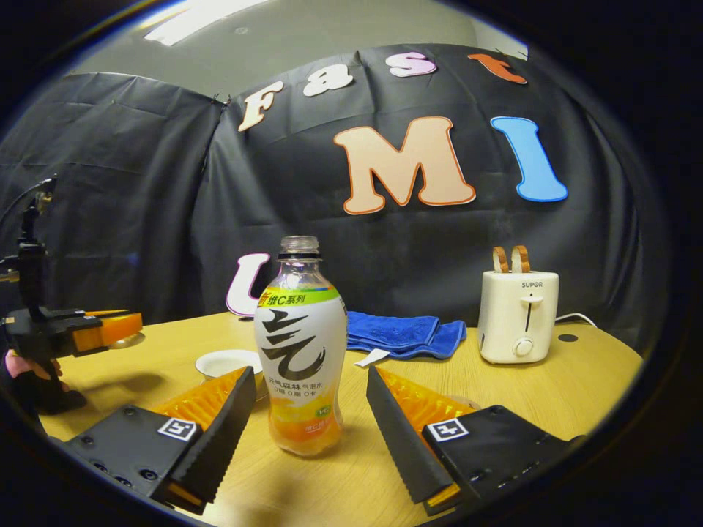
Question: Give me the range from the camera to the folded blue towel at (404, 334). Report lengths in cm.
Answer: That's 56.0 cm.

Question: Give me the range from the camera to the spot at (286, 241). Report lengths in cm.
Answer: That's 17.9 cm.

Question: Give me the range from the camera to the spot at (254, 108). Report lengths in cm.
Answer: That's 87.2 cm.

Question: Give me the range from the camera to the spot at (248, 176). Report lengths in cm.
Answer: That's 86.7 cm.

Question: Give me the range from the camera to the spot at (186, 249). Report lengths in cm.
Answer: That's 87.0 cm.

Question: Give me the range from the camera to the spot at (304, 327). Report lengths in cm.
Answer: That's 14.9 cm.

